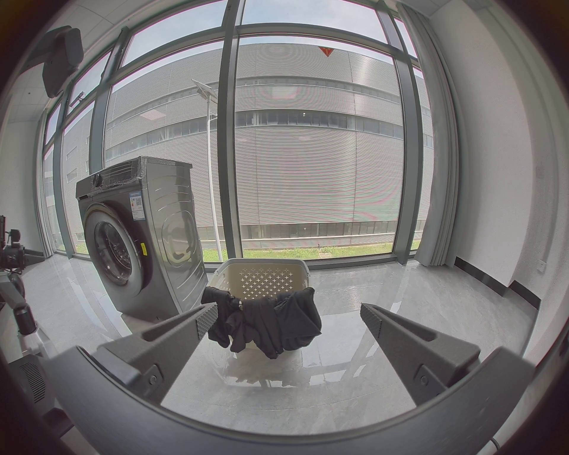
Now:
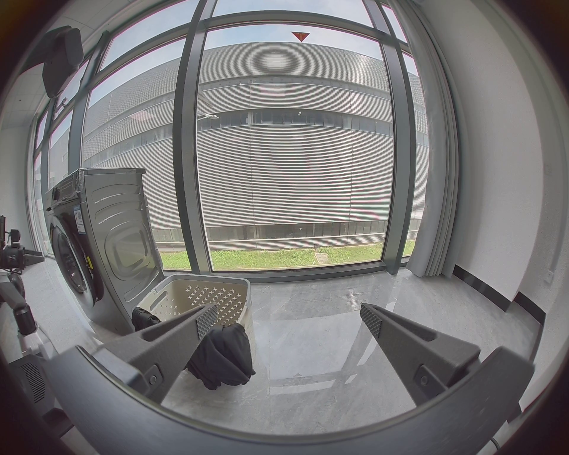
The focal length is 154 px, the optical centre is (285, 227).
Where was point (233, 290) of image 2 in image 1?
[287, 270]
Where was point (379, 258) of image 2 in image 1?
[390, 250]
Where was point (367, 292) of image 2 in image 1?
[381, 278]
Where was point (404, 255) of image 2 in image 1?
[412, 248]
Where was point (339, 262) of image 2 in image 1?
[356, 254]
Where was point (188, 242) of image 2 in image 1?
[228, 233]
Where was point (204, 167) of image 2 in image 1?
[243, 166]
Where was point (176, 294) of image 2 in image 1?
[230, 278]
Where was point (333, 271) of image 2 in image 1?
[352, 261]
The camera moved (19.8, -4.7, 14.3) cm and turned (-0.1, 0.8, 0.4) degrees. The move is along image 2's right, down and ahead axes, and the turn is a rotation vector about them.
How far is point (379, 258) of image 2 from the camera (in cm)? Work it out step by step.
In image 1: (390, 250)
Lens distortion: too large to triangulate
Depth ≈ 118.2 cm
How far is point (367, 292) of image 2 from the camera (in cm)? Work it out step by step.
In image 1: (381, 278)
Lens distortion: too large to triangulate
Depth ≈ 90.0 cm
